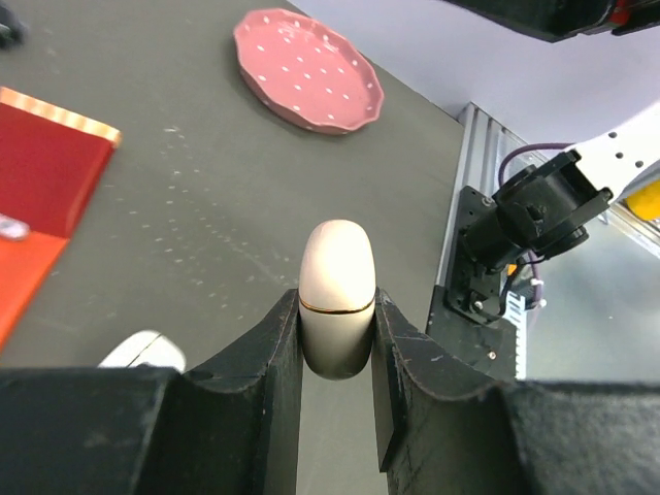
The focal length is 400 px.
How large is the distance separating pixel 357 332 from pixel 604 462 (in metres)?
0.09

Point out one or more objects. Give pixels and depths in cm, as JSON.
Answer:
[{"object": "cream charging case", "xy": [336, 268], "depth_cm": 11.2}, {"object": "pink plate", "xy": [307, 72], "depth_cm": 50.3}]

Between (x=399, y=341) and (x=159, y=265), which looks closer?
(x=399, y=341)

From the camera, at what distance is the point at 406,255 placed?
44.4cm

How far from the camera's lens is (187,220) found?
0.34 meters

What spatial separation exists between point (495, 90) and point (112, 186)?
1.941 ft

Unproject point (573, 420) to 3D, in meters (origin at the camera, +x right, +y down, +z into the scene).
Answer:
(0.019, 0.013, 0.031)

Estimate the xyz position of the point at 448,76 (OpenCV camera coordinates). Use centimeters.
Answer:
(18.5, -28.2, 65.9)

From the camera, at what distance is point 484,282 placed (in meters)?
0.46

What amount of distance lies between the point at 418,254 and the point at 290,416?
14.67 inches

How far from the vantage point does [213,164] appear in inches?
15.07

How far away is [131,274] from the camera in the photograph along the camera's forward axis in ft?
0.99

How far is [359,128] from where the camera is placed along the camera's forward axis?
20.18 inches

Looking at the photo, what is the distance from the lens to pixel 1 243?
0.873 feet

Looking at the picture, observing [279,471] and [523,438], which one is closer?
[523,438]

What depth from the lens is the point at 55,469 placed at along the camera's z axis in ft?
0.10

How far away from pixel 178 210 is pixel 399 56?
480mm

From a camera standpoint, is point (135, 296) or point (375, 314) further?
point (135, 296)
